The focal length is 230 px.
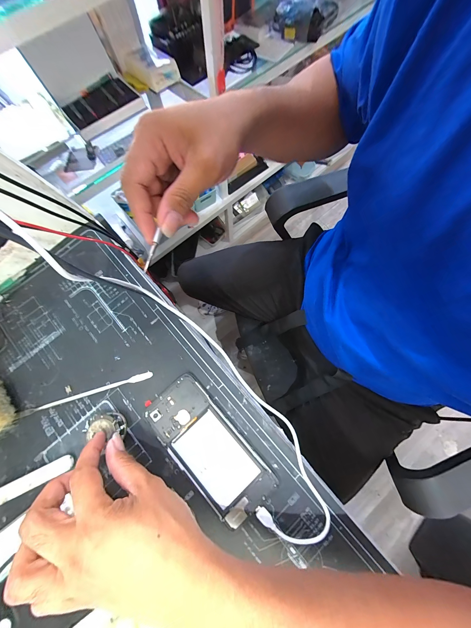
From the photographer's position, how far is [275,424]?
28.0cm

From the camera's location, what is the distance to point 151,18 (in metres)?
0.614

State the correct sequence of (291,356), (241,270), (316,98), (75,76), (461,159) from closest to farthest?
1. (461,159)
2. (316,98)
3. (241,270)
4. (291,356)
5. (75,76)

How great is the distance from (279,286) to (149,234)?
343mm

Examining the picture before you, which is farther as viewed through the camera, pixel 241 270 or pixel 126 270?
pixel 241 270

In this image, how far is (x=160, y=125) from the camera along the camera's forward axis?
0.176 meters

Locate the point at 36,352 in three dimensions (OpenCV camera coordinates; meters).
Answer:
(-0.248, 0.048, 0.291)

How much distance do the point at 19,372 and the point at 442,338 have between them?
0.463 meters

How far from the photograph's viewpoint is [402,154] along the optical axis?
194 mm

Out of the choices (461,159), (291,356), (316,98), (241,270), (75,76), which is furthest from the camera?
(75,76)

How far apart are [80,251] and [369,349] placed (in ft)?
1.339

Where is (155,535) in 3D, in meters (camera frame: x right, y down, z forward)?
(-0.059, 0.163, 0.172)

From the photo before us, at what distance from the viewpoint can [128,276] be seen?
0.317 metres

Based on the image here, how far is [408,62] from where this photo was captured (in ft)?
0.562

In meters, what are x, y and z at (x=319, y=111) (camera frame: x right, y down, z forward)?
(0.106, -0.254, 0.291)

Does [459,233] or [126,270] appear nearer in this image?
[459,233]

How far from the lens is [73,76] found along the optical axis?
715 mm

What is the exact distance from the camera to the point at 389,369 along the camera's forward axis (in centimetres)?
28.4

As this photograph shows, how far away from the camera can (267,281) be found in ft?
1.641

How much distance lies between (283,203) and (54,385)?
483 millimetres

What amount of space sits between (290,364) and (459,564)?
945mm

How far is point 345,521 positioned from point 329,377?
215mm

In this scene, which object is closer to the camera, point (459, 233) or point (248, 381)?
point (459, 233)
